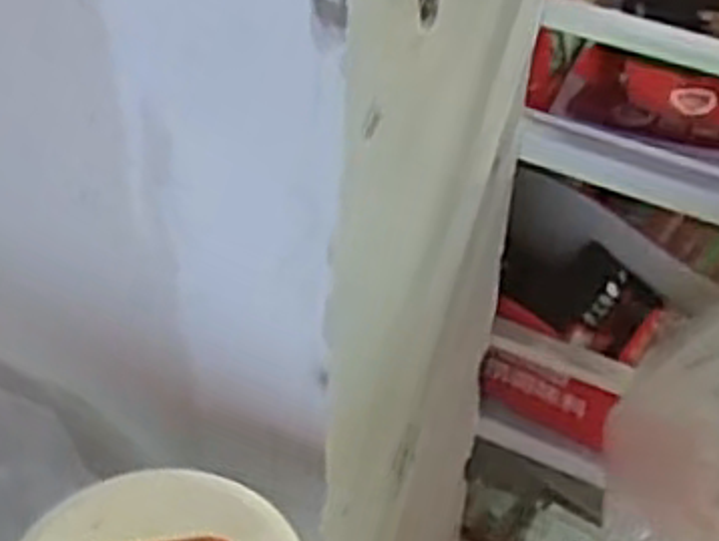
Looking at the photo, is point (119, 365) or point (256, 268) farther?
point (119, 365)

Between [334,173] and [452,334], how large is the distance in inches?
11.63

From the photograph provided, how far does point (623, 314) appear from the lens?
3.003 feet

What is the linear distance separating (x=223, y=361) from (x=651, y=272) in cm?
44.3

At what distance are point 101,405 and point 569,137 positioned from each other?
1.042ft

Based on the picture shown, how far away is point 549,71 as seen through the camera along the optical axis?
29.90 inches

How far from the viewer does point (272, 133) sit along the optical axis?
0.51m

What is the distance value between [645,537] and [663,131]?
0.970 feet

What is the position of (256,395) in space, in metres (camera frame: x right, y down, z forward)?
(-0.053, 0.064, 0.617)

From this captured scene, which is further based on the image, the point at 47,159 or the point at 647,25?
the point at 647,25

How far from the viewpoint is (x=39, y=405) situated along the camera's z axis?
2.255ft

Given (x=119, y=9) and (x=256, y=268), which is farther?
(x=256, y=268)

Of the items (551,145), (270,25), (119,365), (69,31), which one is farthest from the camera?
(551,145)

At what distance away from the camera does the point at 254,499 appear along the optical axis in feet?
1.78

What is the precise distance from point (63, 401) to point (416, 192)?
241mm

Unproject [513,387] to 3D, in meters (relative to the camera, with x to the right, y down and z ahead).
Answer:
(0.111, 0.084, 0.875)

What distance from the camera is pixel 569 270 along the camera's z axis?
0.95 metres

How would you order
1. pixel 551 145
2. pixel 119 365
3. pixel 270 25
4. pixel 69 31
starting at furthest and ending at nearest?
1. pixel 551 145
2. pixel 119 365
3. pixel 69 31
4. pixel 270 25

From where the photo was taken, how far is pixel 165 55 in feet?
1.67

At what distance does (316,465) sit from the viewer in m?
0.62

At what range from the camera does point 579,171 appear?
2.397 ft

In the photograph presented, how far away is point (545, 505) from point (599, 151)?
1.619ft

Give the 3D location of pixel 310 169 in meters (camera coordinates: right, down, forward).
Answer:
(-0.021, -0.042, 0.509)
